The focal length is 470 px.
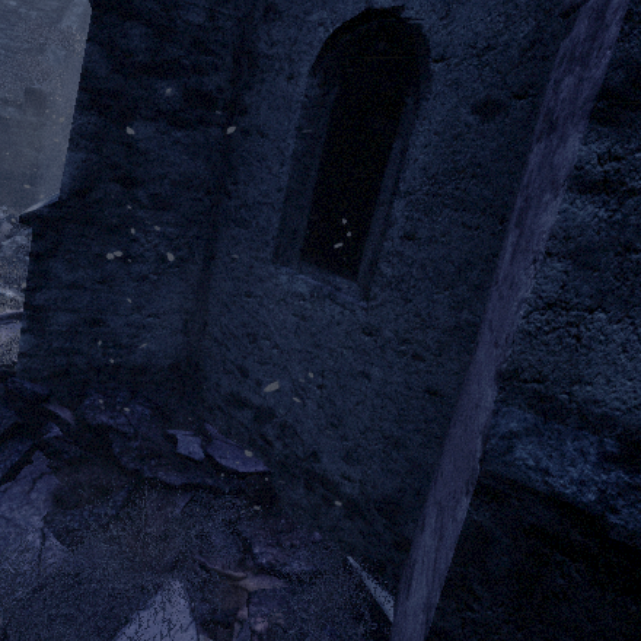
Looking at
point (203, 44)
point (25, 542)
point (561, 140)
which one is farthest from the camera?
point (203, 44)

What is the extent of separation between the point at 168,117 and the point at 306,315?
1934mm

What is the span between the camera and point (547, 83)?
2.25 metres

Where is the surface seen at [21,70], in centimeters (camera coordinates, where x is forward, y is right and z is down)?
(1073, -731, -610)

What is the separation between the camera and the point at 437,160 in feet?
9.00

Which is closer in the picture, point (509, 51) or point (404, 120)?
point (509, 51)

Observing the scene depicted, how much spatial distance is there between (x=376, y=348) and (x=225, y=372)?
5.50 feet

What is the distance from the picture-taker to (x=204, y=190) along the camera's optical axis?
155 inches

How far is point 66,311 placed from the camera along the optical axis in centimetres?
383

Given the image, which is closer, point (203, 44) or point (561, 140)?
point (561, 140)

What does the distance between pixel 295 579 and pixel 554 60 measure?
3405 millimetres

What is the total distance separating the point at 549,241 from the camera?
1527 millimetres

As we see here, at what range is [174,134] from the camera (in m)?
3.64

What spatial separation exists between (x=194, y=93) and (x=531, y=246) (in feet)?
9.94

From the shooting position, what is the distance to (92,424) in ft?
11.8

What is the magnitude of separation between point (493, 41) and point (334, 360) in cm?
226

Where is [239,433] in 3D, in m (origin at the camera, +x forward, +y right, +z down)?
(4.24, -0.71, 0.97)

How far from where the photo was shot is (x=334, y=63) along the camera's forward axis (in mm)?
3274

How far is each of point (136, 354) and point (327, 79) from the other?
286 cm

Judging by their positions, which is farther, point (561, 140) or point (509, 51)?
point (509, 51)

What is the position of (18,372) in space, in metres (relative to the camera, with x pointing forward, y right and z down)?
(3.85, -2.46, 0.40)

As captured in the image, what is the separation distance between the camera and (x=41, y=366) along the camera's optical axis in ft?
12.9

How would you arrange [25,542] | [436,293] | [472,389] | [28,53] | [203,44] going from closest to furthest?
[472,389] < [436,293] < [25,542] < [203,44] < [28,53]
